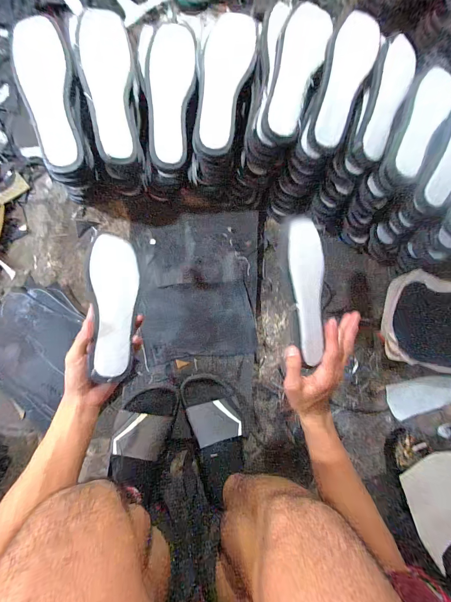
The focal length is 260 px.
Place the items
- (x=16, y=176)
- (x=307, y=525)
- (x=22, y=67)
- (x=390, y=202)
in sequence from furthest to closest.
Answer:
(x=16, y=176) → (x=390, y=202) → (x=22, y=67) → (x=307, y=525)

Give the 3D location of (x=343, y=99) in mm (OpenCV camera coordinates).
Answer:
(188, -323, 414)

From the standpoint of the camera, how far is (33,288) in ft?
1.734

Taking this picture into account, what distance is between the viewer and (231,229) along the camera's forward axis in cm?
60.1

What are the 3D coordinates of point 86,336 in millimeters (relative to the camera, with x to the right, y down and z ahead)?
(-204, 52, 378)

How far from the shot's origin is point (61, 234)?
0.554 meters

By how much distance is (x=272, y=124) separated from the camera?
40.5 cm

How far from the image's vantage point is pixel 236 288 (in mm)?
594

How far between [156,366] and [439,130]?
68.2cm

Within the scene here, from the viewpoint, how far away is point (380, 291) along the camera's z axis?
2.130 feet

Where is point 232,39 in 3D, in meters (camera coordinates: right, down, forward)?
(0.012, -0.429, 0.424)

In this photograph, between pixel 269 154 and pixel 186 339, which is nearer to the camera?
pixel 269 154

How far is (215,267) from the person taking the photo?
1.957 ft

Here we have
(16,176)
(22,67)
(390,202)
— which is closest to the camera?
(22,67)

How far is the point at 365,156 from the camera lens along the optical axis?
43.1 cm

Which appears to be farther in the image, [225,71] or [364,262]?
[364,262]

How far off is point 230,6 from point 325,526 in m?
0.979

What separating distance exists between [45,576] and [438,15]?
38.24 inches

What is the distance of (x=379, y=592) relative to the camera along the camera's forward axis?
0.519 feet

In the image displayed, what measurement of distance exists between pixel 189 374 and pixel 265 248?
1.108ft

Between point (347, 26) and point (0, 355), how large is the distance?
0.843 m

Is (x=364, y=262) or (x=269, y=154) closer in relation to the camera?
(x=269, y=154)

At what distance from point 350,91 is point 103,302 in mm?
515
